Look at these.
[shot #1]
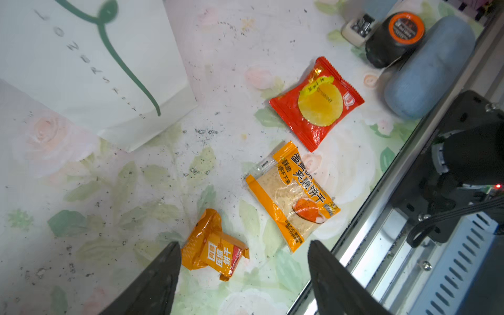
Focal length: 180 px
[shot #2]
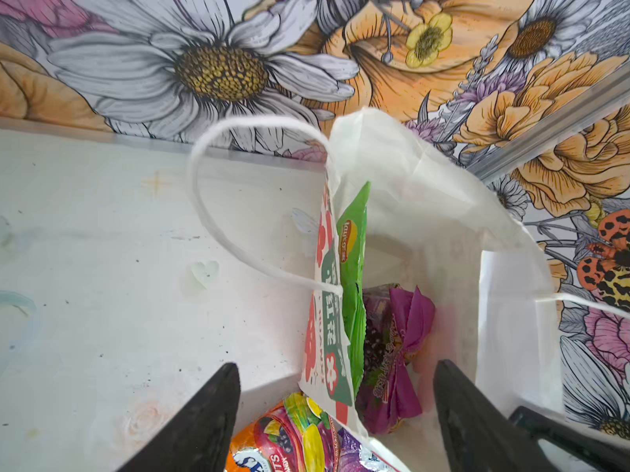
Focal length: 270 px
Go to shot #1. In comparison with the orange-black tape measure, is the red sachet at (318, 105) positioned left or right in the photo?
left

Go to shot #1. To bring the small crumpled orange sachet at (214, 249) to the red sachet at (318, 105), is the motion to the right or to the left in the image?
right

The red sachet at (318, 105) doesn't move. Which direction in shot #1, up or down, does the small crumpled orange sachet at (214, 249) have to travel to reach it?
up

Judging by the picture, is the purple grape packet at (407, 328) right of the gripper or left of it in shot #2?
right

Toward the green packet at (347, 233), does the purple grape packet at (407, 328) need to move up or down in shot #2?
up

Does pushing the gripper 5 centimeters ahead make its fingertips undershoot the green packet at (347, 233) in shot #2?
yep

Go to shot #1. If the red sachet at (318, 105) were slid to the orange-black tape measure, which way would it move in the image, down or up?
up

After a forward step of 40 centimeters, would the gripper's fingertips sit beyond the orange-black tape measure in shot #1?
yep

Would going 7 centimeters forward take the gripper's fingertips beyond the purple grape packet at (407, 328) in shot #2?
nope

